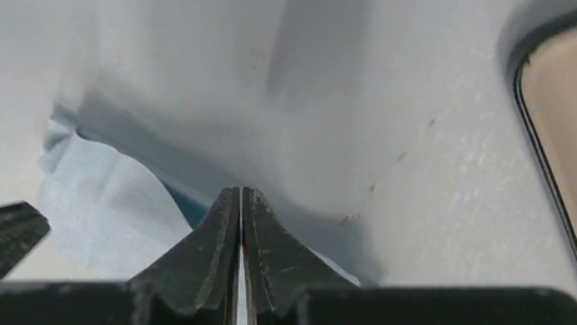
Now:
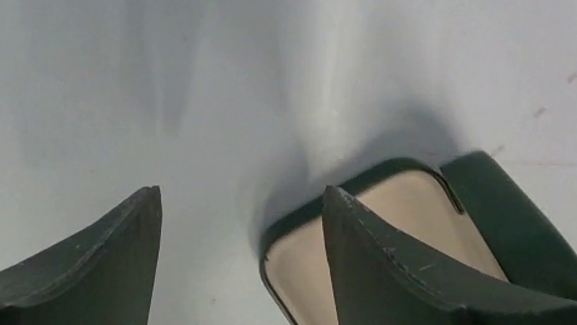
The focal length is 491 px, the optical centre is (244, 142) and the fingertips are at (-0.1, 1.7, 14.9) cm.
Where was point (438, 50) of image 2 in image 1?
out of view
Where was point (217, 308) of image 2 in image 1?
[435, 130]
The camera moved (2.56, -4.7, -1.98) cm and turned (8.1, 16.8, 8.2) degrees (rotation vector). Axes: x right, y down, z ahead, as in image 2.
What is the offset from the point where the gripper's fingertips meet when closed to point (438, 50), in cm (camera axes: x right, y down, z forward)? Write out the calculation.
In image 1: out of view, so can't triangulate
Estimated depth ≈ 16.2 cm
Right of the camera = (x − centre x) × depth / focal length = (438 − 244) × 16.2 / 491 = 6.4 cm
Down from the camera = (y − centre y) × depth / focal length = (50 − 142) × 16.2 / 491 = -3.0 cm
Offset = (right, down, depth) − fingertips = (6.4, -3.0, 16.2) − (-0.1, 1.7, 14.9) = (6.5, -4.7, 1.3) cm
Is that point where the fingertips would close? no
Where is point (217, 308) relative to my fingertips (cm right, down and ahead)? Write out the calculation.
In image 1: (435, 130)
Lens distortion: small
Without the rotation = (435, 130) rotated by (-8.1, -16.8, -8.2) degrees = (284, 183)
Shift in y = 183 − 308 = -125 px
Pixels from centre = 183 − 142 = 41 px
Depth = (focal length × move down − pixels from centre × move ahead) / shift = (491 × (-4.7) − 41 × (-1.98)) / (-125) = (-2307.7 − (-81.18)) / (-125) = -2226.52 / (-125) = 17.8 cm
Right of the camera = (x − centre x) × depth / focal length = (217 − 244) × 17.8 / 491 = -1.0 cm
Down from the camera = (y − centre y) × depth / focal length = (308 − 142) × 17.8 / 491 = 6.0 cm
Offset = (right, down, depth) − fingertips = (-1.0, 6.0, 17.8) − (-0.1, 1.7, 14.9) = (-0.9, 4.3, 2.9) cm
Is that point where the fingertips would close? no
